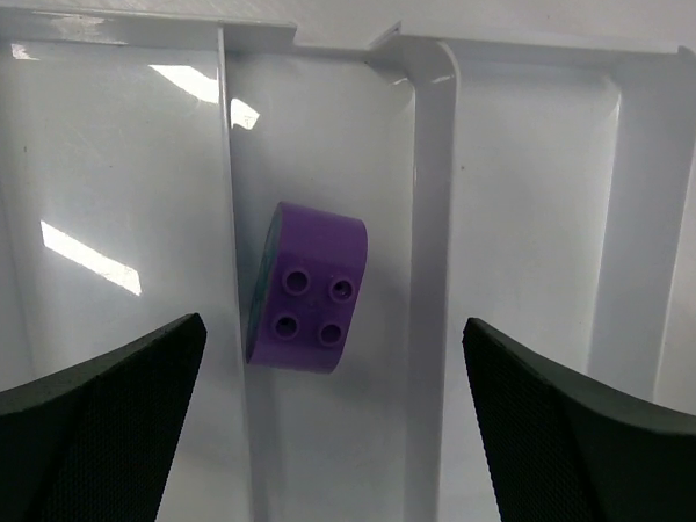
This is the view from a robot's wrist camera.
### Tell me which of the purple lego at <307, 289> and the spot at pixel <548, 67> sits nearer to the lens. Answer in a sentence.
Out of the purple lego at <307, 289> and the spot at pixel <548, 67>, closest to the camera is the purple lego at <307, 289>.

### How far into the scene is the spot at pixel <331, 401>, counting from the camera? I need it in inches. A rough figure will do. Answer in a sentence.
The spot at pixel <331, 401> is at a depth of 8 inches.

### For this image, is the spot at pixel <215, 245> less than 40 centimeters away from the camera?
Yes

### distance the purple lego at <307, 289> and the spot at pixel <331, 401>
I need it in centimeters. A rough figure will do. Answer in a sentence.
A string stretched from the purple lego at <307, 289> to the spot at pixel <331, 401> would measure 8 centimeters.

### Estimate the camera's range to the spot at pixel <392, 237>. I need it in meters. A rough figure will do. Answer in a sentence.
The spot at pixel <392, 237> lies at roughly 0.20 meters from the camera.

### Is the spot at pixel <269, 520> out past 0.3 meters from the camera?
No

